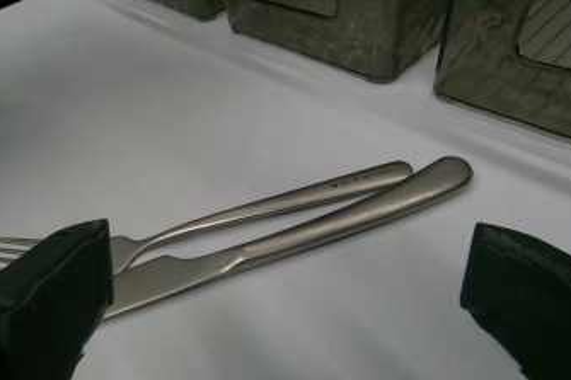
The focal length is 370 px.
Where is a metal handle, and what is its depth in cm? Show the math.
Location: (444, 178)
Edge pixels: (222, 272), (469, 168)
Span in the image = sqrt((469 - 222)**2 + (272 - 168)**2) = 268 px
Actual span ~ 11.3 cm
Distance = focal length * actual span / span in the image = 370 * 11.3 / 268 = 15.6 cm
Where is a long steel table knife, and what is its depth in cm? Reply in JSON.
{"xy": [167, 276], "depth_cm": 15.7}
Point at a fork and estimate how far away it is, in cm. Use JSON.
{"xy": [353, 184], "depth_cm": 16.8}
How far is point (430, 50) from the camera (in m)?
0.224
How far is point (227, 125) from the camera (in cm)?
21.8
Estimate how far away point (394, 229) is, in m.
0.151
